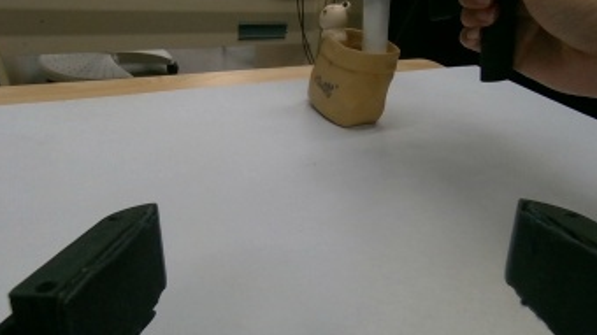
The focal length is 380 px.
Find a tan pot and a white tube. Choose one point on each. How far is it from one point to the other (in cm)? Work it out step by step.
Tan pot: pixel (353, 72), depth ≈ 35.3 cm
White tube: pixel (376, 4), depth ≈ 33.9 cm
Difference in the image plane ≈ 6.0 cm
Depth difference = 35.3 − 33.9 = 1.4 cm
Total distance = √(difference in the image plane² + depth difference²) = √(6.0² + 1.4²) = 6.2 cm
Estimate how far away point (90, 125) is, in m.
0.330
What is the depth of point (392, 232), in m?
0.265
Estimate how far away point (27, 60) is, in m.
1.630
